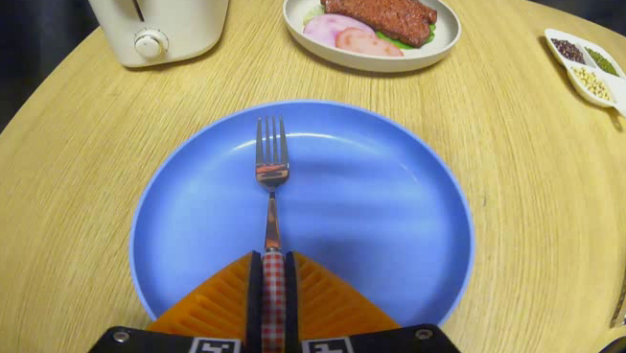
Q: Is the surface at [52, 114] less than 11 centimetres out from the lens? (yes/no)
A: no
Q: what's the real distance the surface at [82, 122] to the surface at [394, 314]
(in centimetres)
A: 32.8 centimetres
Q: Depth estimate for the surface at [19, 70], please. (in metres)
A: 0.464 metres
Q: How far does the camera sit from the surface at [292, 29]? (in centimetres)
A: 28.3 centimetres
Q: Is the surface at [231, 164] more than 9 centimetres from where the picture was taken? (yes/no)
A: yes
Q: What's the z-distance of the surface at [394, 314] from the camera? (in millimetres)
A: 163 millimetres
